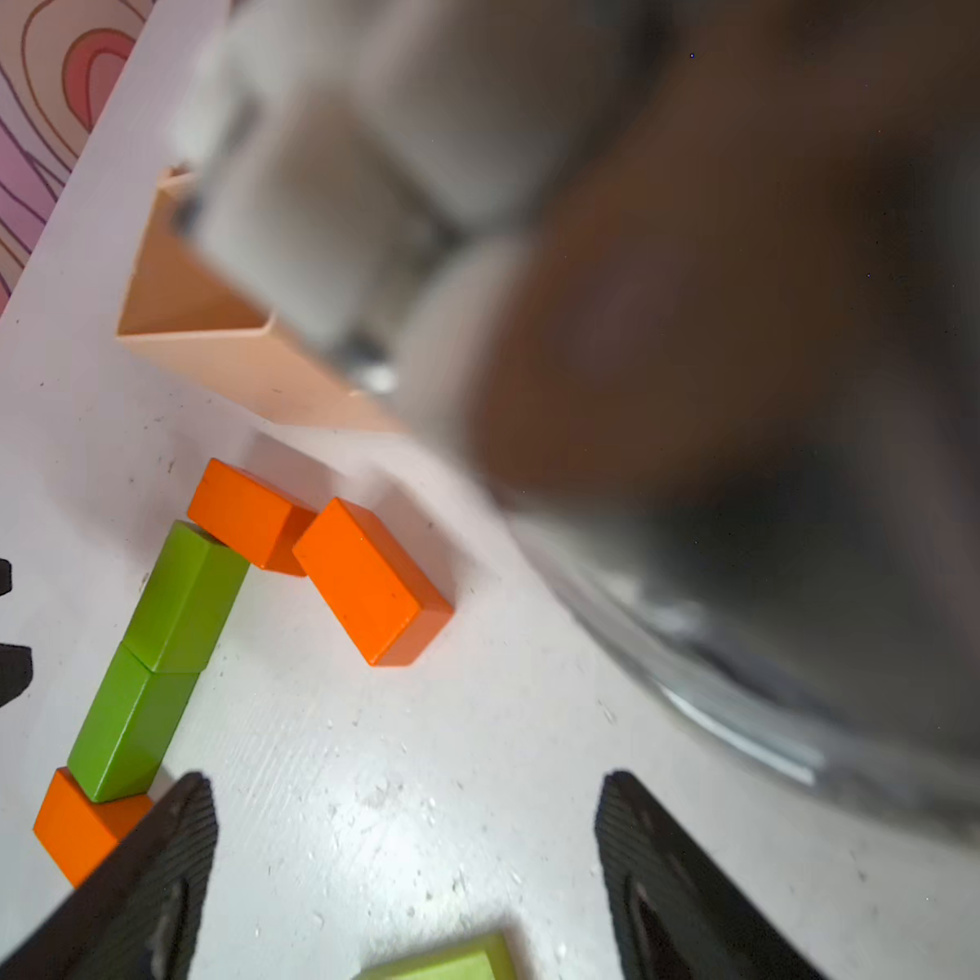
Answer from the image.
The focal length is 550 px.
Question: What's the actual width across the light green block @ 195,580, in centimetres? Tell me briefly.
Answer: In reality, the light green block @ 195,580 is 4.0 centimetres wide.

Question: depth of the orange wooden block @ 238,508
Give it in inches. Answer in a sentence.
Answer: From where the picture was taken, the orange wooden block @ 238,508 is about 9.7 inches away.

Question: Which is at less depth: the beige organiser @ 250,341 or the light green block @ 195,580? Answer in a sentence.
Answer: Of the beige organiser @ 250,341 and the light green block @ 195,580, the lower depth value goes to the beige organiser.

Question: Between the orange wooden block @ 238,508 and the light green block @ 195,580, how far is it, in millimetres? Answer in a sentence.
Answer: Measured point to point, the light green block @ 195,580 and the orange wooden block @ 238,508 are 37 millimetres apart.

